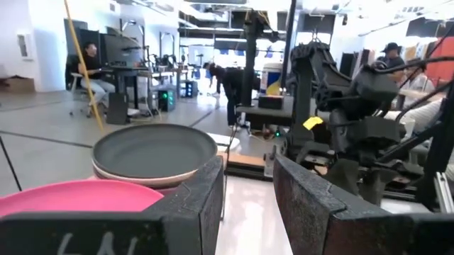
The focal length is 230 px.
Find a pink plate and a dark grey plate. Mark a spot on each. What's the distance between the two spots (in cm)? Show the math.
Pink plate: at (100, 195), depth ≈ 25.9 cm
Dark grey plate: at (157, 151), depth ≈ 41.1 cm
Gap across the image ≈ 4.0 cm
Depth gap = 41.1 - 25.9 = 15.2 cm
Straight-line distance = sqrt(gap across the image^2 + depth gap^2) = sqrt(4.0^2 + 15.2^2) = 15.7 cm
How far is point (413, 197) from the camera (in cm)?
65.1
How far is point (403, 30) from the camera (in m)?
4.866
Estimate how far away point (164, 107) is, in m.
4.779
